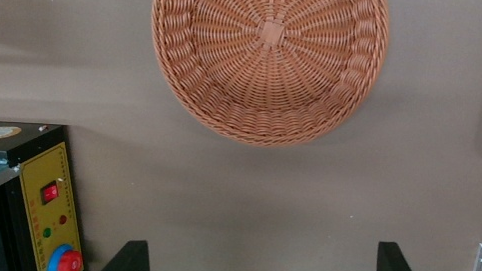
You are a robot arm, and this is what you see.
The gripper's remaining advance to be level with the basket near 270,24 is 14.9 inches.
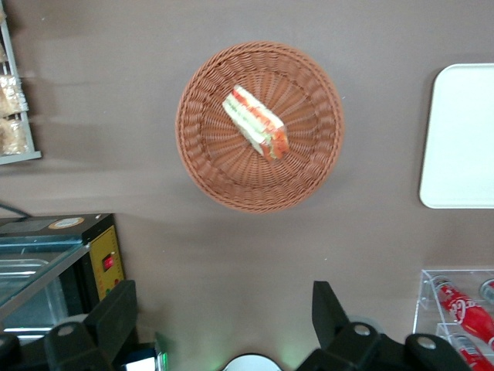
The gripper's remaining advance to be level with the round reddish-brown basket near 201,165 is 16.2 inches.
